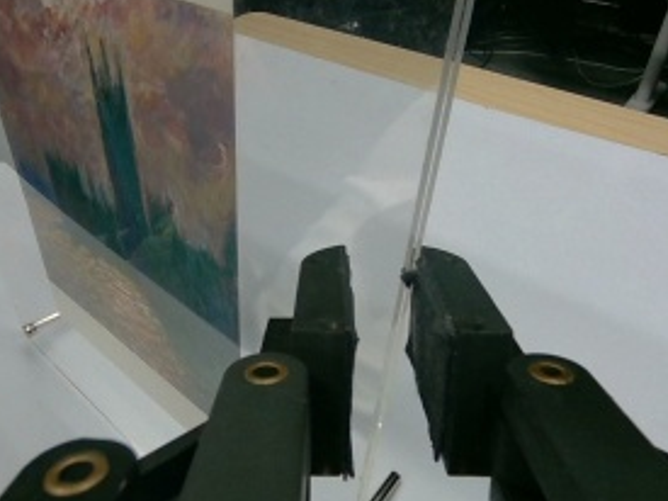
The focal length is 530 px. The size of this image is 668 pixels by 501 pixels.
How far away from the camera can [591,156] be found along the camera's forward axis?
0.414 meters

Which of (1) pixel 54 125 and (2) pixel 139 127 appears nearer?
(2) pixel 139 127

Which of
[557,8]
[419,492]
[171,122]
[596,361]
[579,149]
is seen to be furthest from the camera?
[557,8]

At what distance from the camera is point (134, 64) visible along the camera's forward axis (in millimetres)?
133

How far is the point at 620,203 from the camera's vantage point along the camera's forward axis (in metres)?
0.375

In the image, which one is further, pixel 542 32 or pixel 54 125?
pixel 542 32

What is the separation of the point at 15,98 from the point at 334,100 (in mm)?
157

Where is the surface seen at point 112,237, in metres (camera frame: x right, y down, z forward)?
(-0.075, -0.005, 0.180)

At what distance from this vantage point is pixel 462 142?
442mm

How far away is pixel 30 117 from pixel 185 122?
3.60 inches

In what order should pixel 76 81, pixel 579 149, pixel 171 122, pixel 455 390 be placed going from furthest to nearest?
pixel 579 149 > pixel 76 81 > pixel 171 122 > pixel 455 390

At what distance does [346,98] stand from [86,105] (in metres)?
0.110

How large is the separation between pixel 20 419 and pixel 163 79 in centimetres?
24.0

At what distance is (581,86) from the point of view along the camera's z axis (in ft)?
5.420

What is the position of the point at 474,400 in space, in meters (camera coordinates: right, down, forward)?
(0.020, 0.021, 0.074)

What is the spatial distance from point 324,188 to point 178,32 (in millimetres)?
48

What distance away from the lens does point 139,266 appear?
0.175 metres

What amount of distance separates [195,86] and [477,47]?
1.902 meters

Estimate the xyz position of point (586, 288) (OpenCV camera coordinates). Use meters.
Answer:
(0.156, 0.023, 0.324)

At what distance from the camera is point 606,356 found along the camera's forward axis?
0.950 ft

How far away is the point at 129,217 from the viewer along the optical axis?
0.546 ft

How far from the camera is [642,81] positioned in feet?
5.085
